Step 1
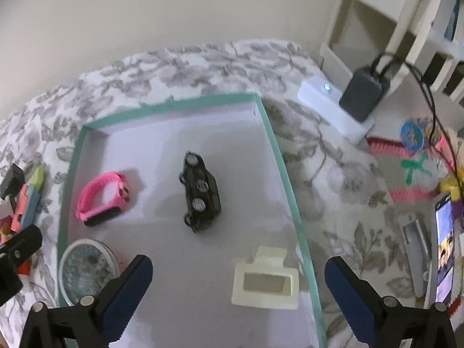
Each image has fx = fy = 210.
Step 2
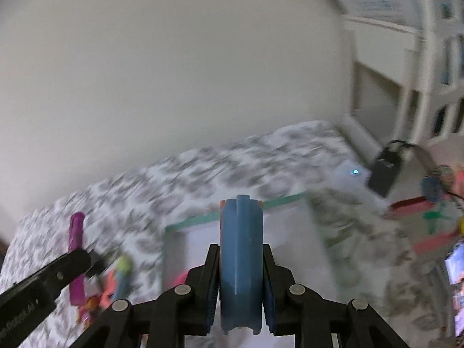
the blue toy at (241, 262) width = 0.019 m.
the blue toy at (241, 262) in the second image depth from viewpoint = 0.087 m.
